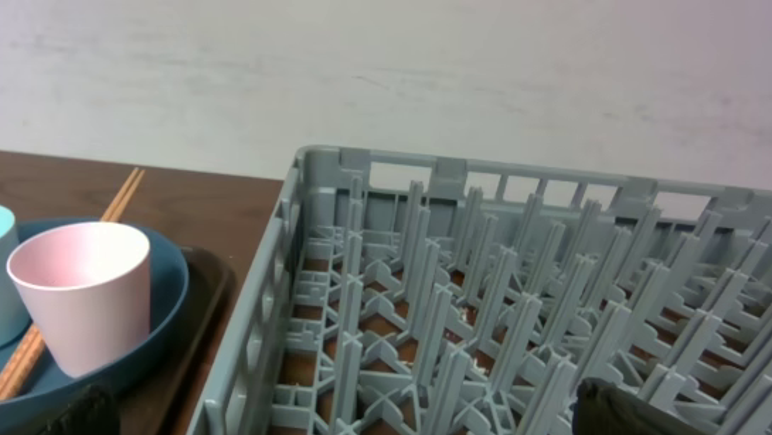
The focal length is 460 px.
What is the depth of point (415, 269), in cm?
39.5
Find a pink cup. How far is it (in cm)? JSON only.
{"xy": [80, 268], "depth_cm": 30.4}
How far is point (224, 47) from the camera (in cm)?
52.7
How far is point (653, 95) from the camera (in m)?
0.512
